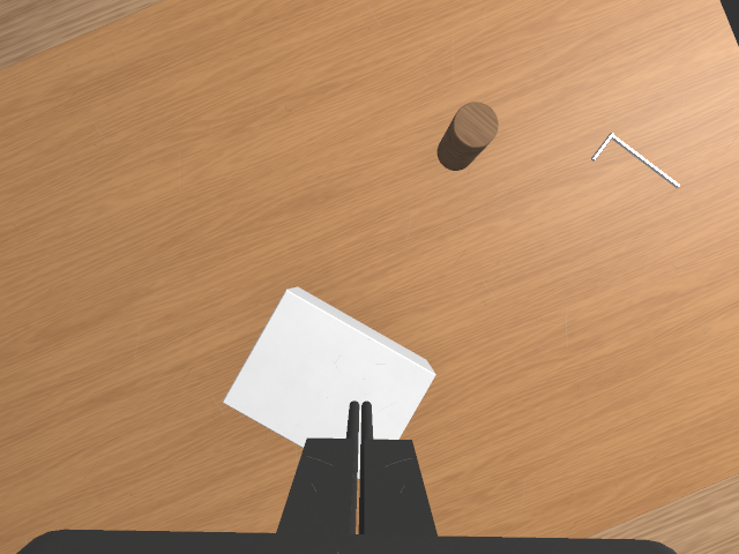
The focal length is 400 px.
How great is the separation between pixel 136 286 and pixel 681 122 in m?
0.442

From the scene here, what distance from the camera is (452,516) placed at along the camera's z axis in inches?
12.41

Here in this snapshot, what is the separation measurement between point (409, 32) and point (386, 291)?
7.90 inches

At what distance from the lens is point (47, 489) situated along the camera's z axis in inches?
12.35

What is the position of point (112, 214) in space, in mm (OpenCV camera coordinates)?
(-199, -49, 311)

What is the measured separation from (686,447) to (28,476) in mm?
517

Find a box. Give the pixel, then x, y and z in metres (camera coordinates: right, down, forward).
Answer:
[326,374], at (-0.029, 0.065, 0.267)

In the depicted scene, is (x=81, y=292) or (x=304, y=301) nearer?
(x=304, y=301)

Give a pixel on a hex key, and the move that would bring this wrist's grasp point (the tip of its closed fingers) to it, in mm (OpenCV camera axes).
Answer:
(635,155), offset (209, -153, 153)

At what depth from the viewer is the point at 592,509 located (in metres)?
0.315

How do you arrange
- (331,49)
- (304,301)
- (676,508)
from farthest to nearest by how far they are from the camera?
(676,508)
(331,49)
(304,301)

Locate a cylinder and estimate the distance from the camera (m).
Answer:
[468, 135], 0.252 m

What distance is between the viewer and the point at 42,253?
31.1cm

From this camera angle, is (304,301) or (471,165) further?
(471,165)

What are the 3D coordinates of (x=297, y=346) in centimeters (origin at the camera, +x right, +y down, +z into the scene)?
(-4.8, 4.6, 26.6)

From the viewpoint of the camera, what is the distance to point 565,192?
12.27 inches

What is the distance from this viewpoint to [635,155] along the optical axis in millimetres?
309

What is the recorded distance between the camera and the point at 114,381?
1.026ft

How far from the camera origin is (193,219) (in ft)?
1.020

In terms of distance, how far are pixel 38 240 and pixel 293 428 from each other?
247mm
